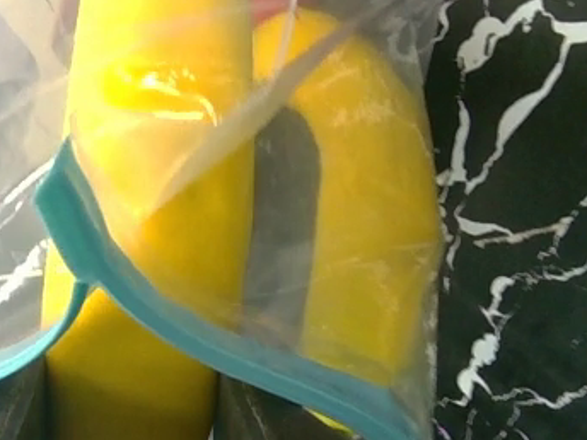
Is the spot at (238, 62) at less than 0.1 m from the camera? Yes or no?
No.
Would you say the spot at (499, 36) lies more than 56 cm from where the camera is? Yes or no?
No.
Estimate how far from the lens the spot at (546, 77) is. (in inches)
About 10 in from the camera.
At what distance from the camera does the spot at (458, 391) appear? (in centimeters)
About 30 cm.
